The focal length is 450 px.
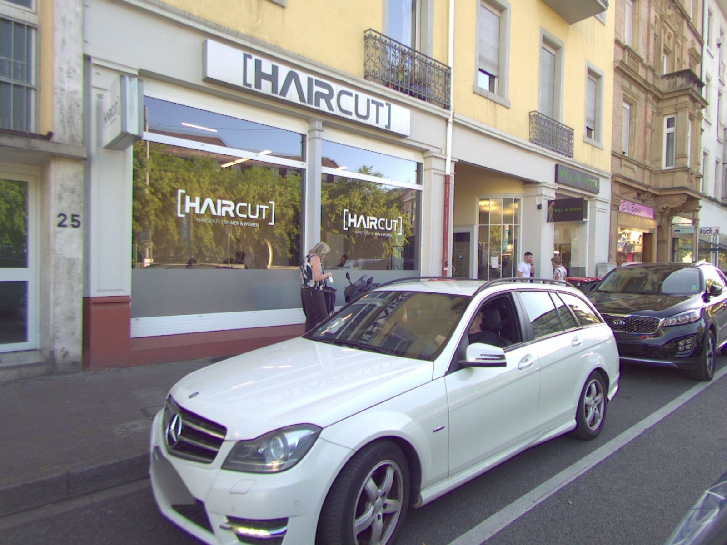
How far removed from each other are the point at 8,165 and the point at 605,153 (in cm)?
1599

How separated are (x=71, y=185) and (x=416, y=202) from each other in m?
6.35

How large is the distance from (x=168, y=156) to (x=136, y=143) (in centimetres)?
506

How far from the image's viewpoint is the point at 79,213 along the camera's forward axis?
5214 millimetres

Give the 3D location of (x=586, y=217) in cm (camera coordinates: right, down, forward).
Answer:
(732, -175, 1486)

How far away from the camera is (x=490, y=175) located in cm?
1280

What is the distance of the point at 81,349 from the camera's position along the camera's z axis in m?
5.28

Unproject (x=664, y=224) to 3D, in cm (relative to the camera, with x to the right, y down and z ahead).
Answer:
(1320, -202, 1994)

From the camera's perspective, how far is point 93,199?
5.37 m

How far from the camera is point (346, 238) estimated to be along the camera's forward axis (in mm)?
14036

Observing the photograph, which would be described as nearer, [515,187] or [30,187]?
[30,187]

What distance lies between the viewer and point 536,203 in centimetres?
1272

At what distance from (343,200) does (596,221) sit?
843 centimetres

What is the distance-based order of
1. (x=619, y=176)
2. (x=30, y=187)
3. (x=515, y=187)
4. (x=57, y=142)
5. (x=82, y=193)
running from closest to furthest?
1. (x=57, y=142)
2. (x=82, y=193)
3. (x=30, y=187)
4. (x=515, y=187)
5. (x=619, y=176)

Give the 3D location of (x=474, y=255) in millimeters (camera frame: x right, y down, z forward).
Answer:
(3228, -459, 13119)

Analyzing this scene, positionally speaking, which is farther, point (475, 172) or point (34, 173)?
point (475, 172)

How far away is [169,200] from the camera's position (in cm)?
1089

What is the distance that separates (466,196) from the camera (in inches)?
524

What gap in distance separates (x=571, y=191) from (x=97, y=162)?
13.1 m

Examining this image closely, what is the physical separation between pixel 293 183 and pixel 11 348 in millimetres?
4442

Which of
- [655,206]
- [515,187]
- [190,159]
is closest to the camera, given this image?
[190,159]

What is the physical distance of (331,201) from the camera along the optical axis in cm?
1360
